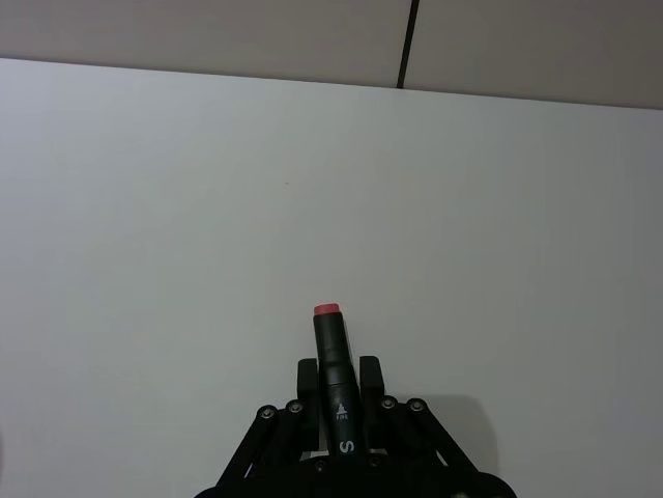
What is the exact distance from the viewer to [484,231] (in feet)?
0.73

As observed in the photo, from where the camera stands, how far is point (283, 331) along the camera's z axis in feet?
0.64

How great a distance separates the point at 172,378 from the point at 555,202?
0.22 m

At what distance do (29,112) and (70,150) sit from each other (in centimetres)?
5.0

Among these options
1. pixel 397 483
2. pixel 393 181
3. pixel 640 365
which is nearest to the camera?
pixel 397 483

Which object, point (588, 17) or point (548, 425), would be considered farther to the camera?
point (588, 17)

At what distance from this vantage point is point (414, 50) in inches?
10.26

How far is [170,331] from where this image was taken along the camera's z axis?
0.644 feet

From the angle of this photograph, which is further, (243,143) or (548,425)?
(243,143)

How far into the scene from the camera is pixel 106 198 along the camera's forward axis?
235mm

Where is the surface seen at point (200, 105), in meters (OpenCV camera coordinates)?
(-0.085, -0.096, 0.270)

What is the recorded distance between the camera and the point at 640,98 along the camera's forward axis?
27.1 centimetres

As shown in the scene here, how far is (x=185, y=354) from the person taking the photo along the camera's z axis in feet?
0.62

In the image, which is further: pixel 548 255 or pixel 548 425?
pixel 548 255

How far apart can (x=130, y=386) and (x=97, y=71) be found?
227mm

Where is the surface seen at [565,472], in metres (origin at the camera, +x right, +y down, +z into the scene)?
(0.097, 0.091, 0.165)

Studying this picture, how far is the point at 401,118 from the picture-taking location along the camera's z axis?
26.3 cm

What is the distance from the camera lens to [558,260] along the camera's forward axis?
21.5 cm

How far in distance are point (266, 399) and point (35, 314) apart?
12.5 centimetres

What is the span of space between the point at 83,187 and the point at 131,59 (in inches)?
4.36

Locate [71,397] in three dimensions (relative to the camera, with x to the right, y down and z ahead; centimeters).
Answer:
(-11.5, 6.7, 18.2)

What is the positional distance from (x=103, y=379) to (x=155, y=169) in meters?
0.12

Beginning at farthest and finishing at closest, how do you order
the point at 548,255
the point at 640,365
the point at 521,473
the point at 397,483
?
the point at 548,255
the point at 640,365
the point at 521,473
the point at 397,483
